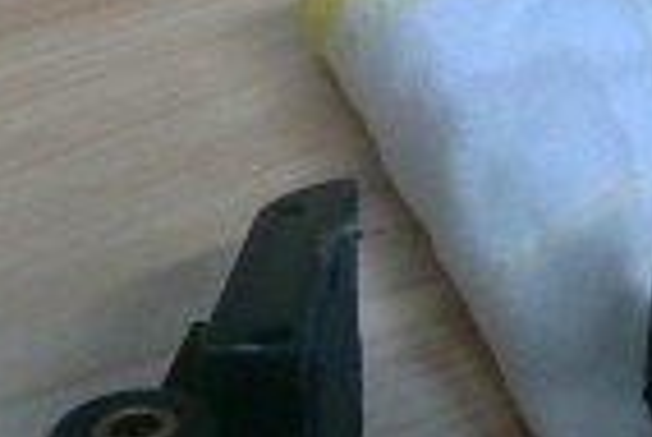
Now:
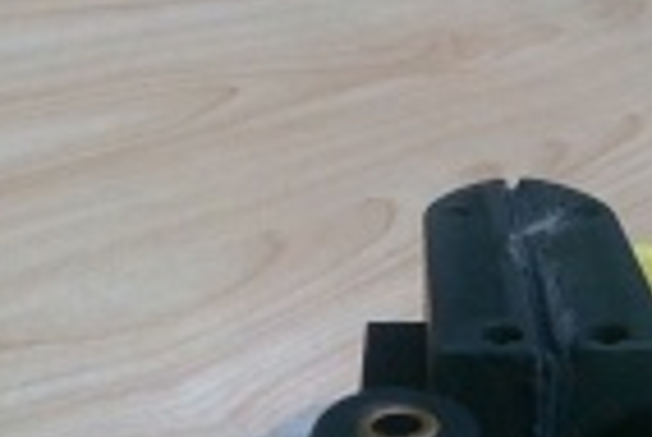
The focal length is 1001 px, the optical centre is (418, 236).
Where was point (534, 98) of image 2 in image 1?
out of view
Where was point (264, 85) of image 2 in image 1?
out of view
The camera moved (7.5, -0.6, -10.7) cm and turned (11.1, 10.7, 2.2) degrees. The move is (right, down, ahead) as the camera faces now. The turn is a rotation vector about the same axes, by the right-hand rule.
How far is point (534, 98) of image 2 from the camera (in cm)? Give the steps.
Match in image 1: out of view, so can't triangulate
Depth: about 38.6 cm
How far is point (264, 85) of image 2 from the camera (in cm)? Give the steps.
Match in image 1: out of view, so can't triangulate
Depth: about 33.6 cm
